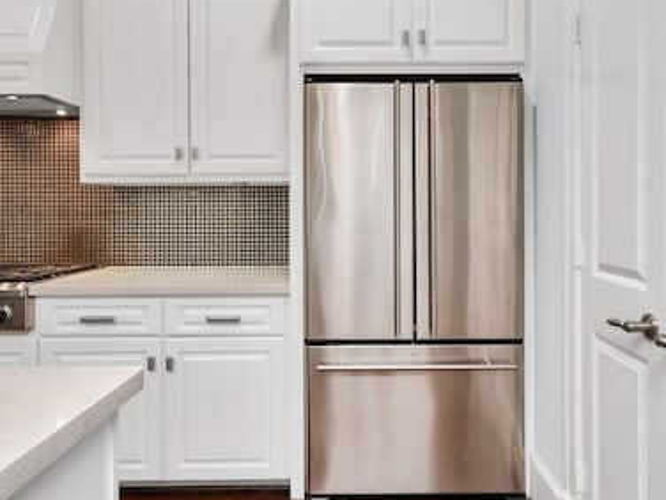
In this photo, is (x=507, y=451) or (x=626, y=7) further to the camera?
(x=507, y=451)

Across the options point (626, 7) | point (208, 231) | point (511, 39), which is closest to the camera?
point (626, 7)

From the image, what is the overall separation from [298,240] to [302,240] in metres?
0.01

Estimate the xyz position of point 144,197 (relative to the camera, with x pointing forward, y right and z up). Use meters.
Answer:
(3.46, -0.94, 0.27)

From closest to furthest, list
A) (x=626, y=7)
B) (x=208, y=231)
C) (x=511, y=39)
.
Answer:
(x=626, y=7), (x=511, y=39), (x=208, y=231)

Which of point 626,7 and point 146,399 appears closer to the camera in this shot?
point 626,7

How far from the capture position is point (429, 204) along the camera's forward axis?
103 inches

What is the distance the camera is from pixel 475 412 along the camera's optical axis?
2689 mm

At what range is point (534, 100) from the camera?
264 cm

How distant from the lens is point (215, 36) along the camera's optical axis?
300 cm

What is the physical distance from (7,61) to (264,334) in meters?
1.52

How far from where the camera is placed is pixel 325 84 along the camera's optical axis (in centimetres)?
261

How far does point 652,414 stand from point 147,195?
2574mm

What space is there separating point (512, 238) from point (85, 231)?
83.5 inches

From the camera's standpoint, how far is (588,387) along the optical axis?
212 centimetres

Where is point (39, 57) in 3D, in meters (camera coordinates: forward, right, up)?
(2.76, -1.17, 0.77)

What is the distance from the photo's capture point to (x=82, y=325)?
9.34 ft

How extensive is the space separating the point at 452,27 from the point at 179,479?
213 cm

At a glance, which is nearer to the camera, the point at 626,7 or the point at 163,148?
the point at 626,7

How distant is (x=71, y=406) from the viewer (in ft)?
3.30

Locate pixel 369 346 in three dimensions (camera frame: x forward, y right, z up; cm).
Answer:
(269, 14, -37)

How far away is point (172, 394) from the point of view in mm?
2867

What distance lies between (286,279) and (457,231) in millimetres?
807
